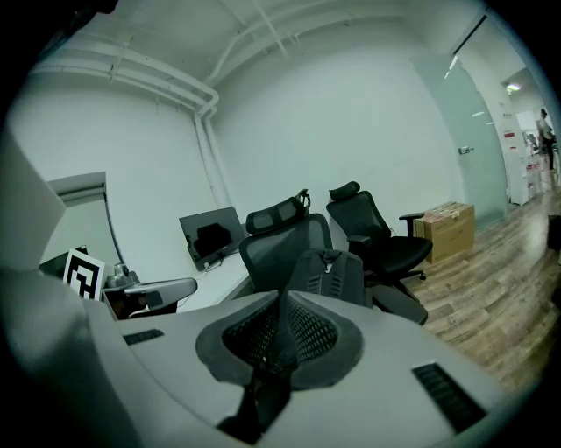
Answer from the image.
Taking 80 centimeters as the threshold, is the bag at (330, 271) beyond it from the camera?
no
Taking 40 centimeters as the threshold, is the chair at (279, 230) beyond it from the camera?
yes
Taking 200 centimeters as the threshold, is the spot at (385, 213) beyond it from the camera?
no
Taking 100 centimeters as the threshold, is the spot at (326, 252) beyond it from the camera?
no
